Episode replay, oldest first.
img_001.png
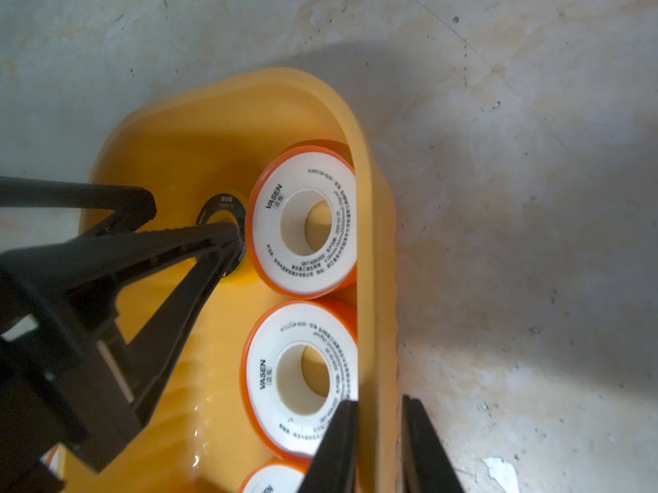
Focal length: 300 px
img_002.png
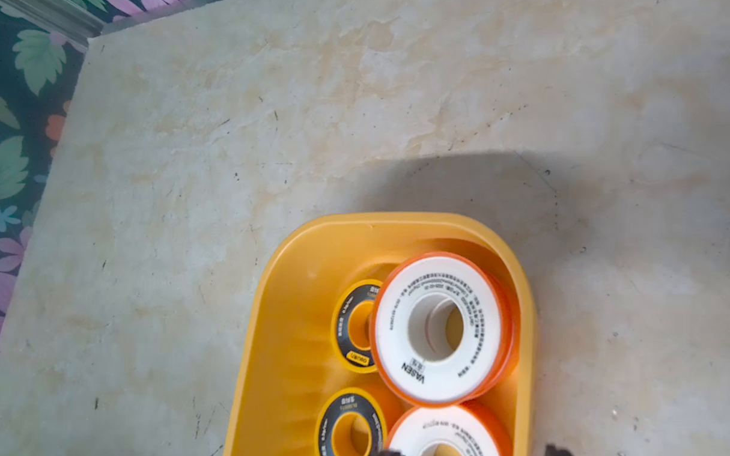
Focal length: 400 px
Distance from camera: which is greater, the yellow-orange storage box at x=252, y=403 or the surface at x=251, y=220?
surface at x=251, y=220
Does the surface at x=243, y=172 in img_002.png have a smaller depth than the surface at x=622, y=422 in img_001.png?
no
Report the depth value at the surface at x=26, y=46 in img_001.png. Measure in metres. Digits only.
0.384
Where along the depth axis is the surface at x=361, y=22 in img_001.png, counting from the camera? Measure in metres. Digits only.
0.177
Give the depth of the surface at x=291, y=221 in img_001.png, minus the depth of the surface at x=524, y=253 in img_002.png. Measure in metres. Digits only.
-0.080
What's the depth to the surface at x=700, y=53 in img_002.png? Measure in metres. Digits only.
0.198
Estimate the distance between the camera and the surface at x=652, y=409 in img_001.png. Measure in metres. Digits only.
0.101
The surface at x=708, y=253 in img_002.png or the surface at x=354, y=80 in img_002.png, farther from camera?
surface at x=354, y=80 in img_002.png
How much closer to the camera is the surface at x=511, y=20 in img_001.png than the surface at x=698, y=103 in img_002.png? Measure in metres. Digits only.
0.057
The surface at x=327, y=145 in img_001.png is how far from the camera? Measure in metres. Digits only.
0.143
